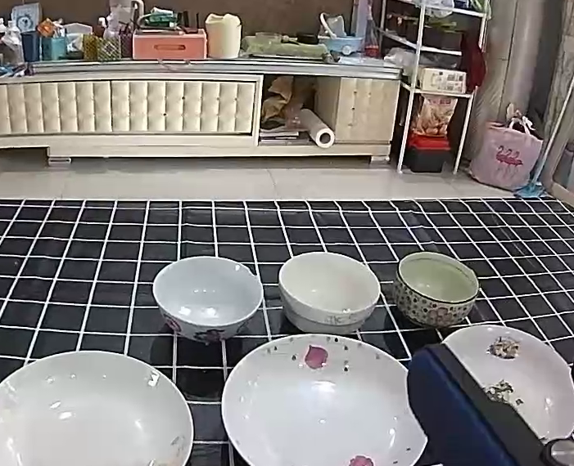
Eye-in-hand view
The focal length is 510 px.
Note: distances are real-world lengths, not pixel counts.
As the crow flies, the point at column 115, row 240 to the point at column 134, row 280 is 0.097m.
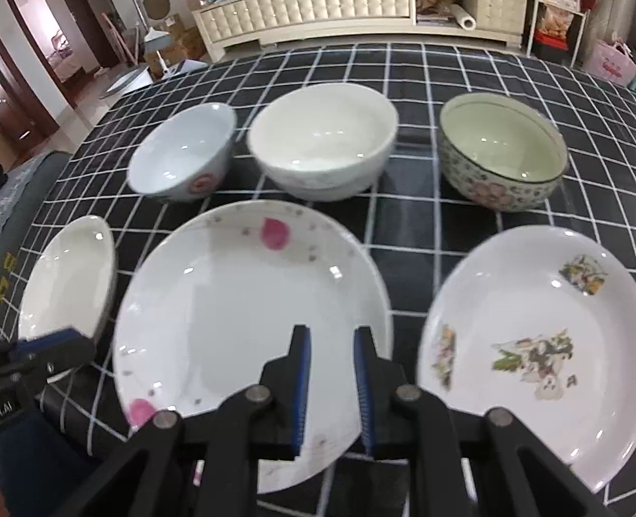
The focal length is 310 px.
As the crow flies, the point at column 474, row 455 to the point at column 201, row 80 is 0.554m.
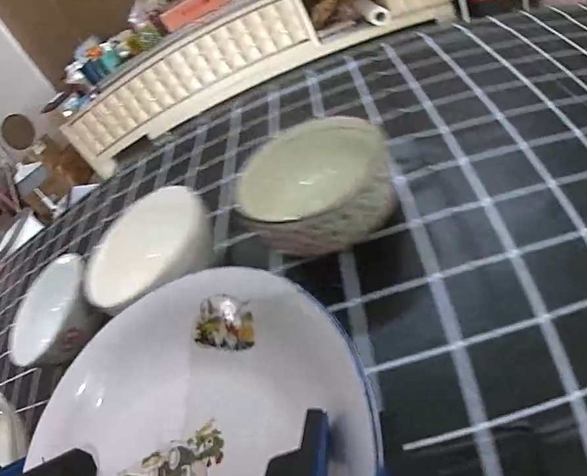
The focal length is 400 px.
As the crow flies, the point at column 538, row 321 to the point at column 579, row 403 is 0.053m.
